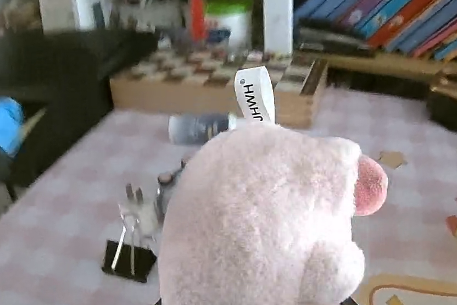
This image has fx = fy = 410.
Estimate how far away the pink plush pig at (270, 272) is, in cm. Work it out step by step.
Real size ~ 5.5 cm
Edge pixels: (160, 247), (354, 291)
Apparent size = sqrt((354 - 160)**2 + (291 - 247)**2) = 199 px
Distance from the camera = focal length * real size / apparent size = 410 * 5.5 / 199 = 11.3 cm
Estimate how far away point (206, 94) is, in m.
0.51
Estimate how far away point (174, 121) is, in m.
0.46
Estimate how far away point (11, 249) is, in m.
0.34
